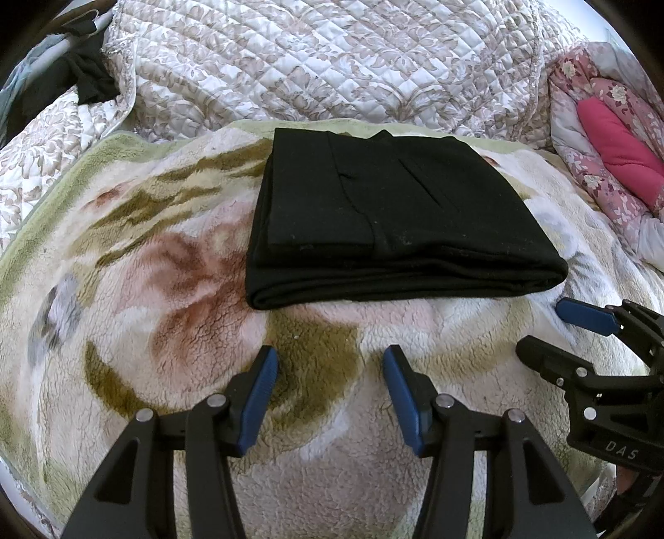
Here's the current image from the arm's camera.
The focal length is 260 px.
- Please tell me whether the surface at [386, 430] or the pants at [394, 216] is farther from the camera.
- the pants at [394, 216]
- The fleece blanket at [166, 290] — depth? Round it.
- ~15 cm
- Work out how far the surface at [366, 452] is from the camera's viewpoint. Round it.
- ~9 cm
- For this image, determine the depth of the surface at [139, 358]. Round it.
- ~12 cm
